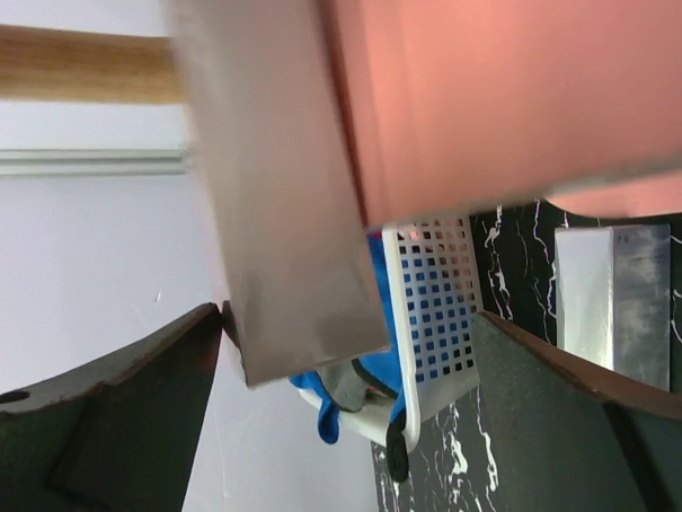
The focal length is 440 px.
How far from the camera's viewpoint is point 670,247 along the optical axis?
0.751ft

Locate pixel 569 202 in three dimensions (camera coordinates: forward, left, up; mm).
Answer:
(253, -134, 31)

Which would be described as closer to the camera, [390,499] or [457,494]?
[457,494]

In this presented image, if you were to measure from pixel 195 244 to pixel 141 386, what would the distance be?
595 millimetres

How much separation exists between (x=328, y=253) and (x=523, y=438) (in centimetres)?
6.5

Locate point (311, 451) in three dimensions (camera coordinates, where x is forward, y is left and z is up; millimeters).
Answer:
(683, 46, -306)

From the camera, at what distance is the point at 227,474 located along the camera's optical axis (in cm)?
64.2

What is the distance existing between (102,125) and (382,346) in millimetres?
550

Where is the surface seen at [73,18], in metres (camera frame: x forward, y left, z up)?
(0.344, 0.204, 0.182)

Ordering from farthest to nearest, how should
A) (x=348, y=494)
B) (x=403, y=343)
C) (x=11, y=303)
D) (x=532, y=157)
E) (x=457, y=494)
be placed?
(x=348, y=494) > (x=11, y=303) > (x=457, y=494) > (x=403, y=343) > (x=532, y=157)

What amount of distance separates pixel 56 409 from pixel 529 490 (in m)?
0.097

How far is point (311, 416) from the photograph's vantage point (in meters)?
0.688

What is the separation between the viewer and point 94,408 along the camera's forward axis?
7.4cm

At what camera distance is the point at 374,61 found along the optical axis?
0.104 m

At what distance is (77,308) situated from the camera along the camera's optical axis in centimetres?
60.0

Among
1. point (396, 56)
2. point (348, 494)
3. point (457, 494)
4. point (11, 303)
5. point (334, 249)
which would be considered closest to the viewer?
point (396, 56)

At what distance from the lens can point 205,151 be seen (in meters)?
0.115

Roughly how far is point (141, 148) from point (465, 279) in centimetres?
49.3

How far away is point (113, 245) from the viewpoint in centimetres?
62.1

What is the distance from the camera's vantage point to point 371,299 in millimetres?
118

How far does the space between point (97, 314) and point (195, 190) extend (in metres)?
0.220

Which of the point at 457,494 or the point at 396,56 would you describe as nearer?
the point at 396,56

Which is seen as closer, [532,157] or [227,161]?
[532,157]
